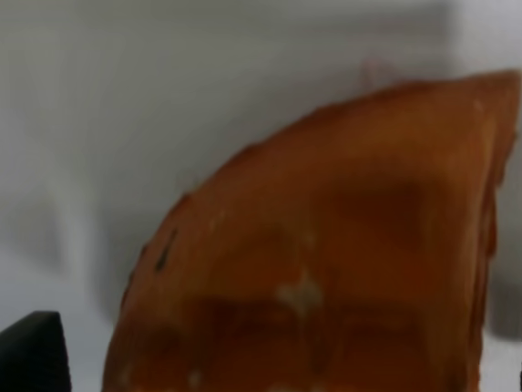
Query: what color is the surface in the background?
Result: pale grey or whitish
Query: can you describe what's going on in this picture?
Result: it's a blurry close-up of a wedge-shaped, orangey-brown item with a grid of square dents, like a piece of waffle. it's against a pale grey background, and a bit of something black pokes in at the lower left corner.
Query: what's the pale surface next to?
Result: the brown wedge-shaped item with square dents
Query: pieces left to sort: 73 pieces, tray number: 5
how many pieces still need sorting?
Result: 73 pieces
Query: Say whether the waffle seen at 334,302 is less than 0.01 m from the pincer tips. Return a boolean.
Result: false
